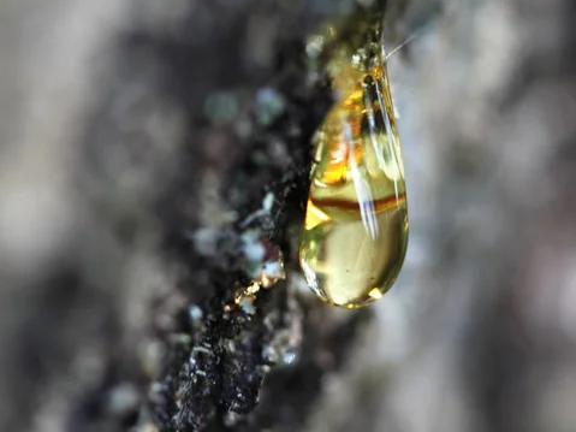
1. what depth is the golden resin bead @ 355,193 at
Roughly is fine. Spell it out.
six centimetres
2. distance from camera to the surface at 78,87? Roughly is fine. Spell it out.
six centimetres
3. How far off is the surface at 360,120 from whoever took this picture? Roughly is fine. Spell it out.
six centimetres
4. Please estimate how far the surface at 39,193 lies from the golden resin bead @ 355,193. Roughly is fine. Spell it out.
two centimetres
